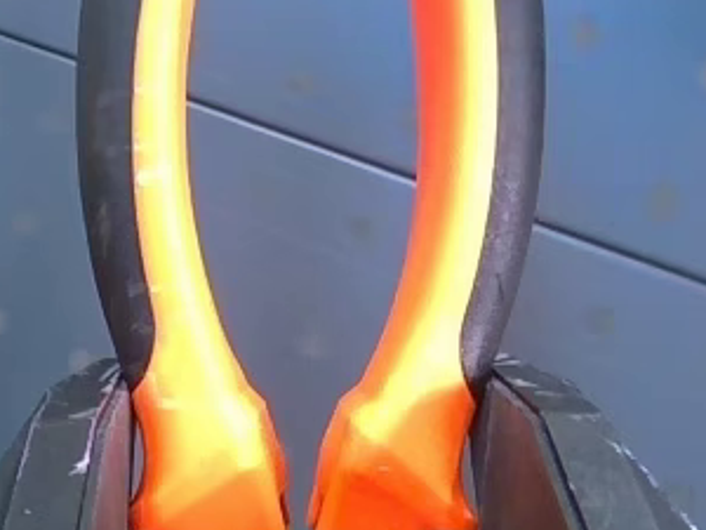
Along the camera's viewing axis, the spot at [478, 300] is 124 mm out.
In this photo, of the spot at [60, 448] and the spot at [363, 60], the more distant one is the spot at [363, 60].
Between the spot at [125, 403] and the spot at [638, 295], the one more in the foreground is the spot at [125, 403].
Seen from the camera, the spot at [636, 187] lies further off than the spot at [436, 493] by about 62 mm.
